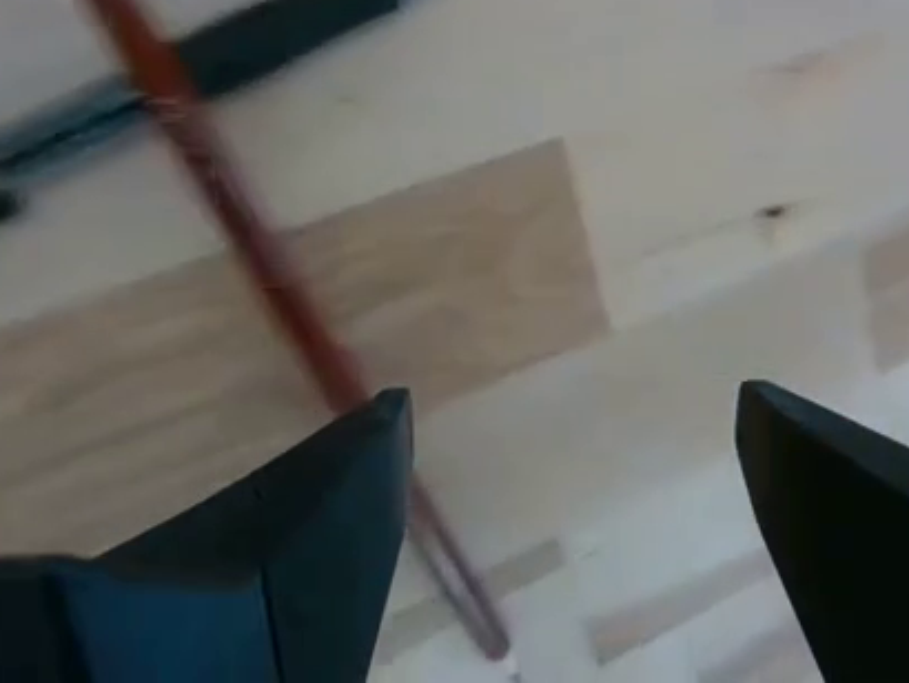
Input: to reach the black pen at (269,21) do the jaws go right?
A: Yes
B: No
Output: B
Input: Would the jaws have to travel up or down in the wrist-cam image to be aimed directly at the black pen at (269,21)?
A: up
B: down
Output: A
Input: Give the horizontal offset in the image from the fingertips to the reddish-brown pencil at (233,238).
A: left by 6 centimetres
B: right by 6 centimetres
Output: A
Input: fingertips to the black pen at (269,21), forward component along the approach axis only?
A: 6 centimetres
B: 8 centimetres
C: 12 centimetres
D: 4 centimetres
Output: D
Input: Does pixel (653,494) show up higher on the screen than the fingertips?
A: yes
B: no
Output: B
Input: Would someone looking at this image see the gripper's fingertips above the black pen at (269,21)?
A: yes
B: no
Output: B
